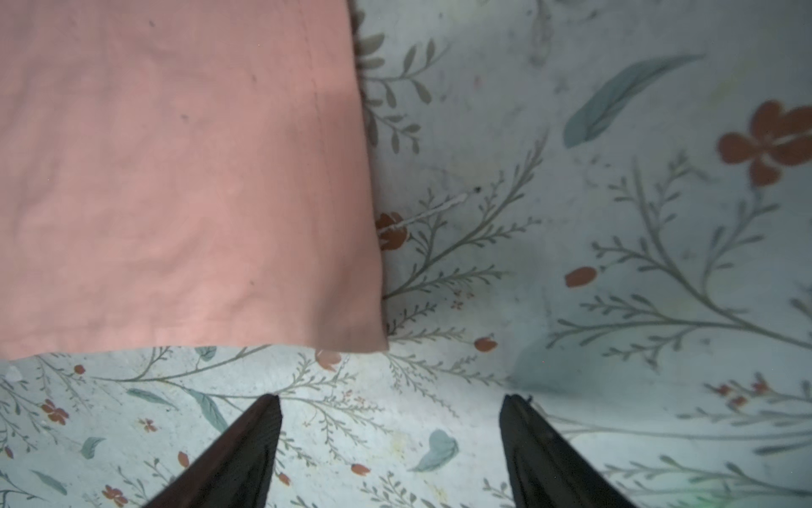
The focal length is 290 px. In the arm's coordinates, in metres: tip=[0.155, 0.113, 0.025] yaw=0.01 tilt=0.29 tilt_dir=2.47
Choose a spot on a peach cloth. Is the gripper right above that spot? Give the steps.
Peach cloth: at (187, 223)
Spot straight below the gripper: (399, 372)
Gap right in the picture ≈ -0.082 m
Gap up in the picture ≈ 0.053 m
Picture right, in the arm's axes = (cos(yaw), sin(yaw)) = (cos(0.01), sin(0.01)) = (1.000, 0.010)
Picture up, in the arm's axes = (-sin(yaw), cos(yaw)) = (-0.010, 1.000)
Move = gap right × picture right + gap up × picture up = -0.082 × (1.000, 0.010) + 0.053 × (-0.010, 1.000) = (-0.083, 0.052) m
Target = tip + move = (0.155, 0.113) + (-0.083, 0.052) = (0.072, 0.165) m
Distance to move = √((-0.083)² + 0.052²) = 0.098 m
Lined up (within 0.02 m)? 0.098 ≥ 0.02, so no
